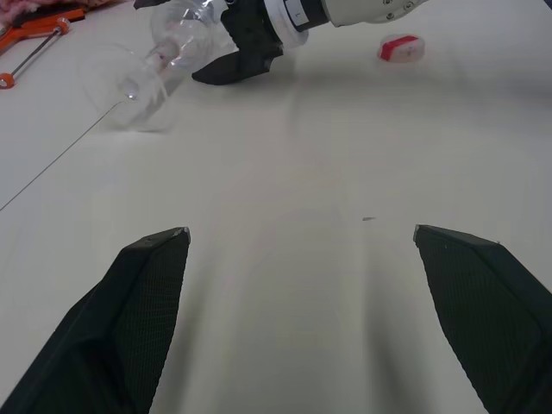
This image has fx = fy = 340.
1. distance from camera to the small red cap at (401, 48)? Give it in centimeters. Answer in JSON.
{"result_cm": 30.3}
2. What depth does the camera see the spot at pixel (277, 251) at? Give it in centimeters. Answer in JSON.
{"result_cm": 17.1}
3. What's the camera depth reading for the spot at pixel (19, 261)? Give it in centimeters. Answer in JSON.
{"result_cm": 18.4}
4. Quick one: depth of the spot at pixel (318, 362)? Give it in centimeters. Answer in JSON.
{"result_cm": 13.2}
